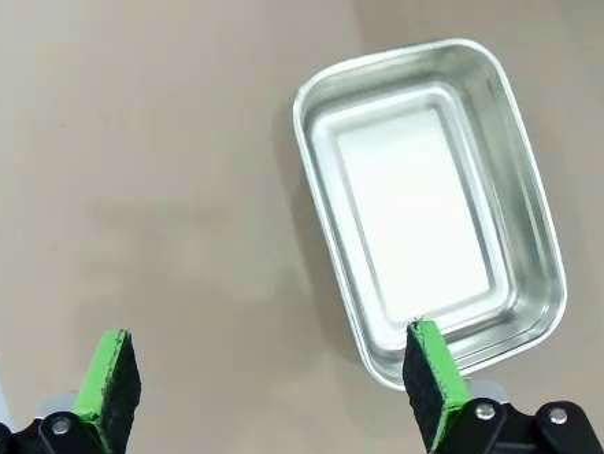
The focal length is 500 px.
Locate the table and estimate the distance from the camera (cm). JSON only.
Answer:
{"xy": [136, 141], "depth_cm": 31.6}

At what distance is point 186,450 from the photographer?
313 millimetres

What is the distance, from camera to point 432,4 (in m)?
0.319

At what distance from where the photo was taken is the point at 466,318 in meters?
0.315

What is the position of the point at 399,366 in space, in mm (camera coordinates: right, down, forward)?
(62, 90, 306)

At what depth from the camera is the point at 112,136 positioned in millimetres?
316

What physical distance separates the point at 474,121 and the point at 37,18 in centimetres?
32.7

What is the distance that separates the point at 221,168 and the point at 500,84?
0.182 metres

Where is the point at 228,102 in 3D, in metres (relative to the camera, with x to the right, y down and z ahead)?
(-0.049, -0.082, 0.317)

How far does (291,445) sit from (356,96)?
0.236m

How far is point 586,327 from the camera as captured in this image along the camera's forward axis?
12.52 inches

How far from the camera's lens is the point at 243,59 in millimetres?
318

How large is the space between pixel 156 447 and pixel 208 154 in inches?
8.05

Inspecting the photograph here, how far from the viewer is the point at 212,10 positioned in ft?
1.042

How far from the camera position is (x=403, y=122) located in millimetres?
316
